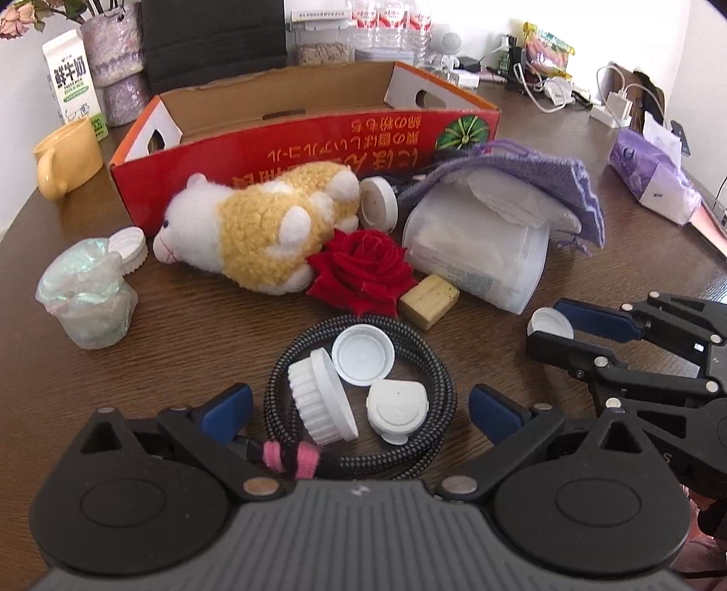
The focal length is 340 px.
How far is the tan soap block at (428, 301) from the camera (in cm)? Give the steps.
Physical span: about 2.3 cm
Edge pixels: (413, 287), (443, 316)
Apparent span = sqrt((443 - 413)^2 + (316 - 287)^2) = 42 px
Distance = focal length * physical span / apparent span = 340 * 2.3 / 42 = 18.6 cm
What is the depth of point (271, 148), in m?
0.218
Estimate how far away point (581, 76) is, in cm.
71.9
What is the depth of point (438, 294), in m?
0.189
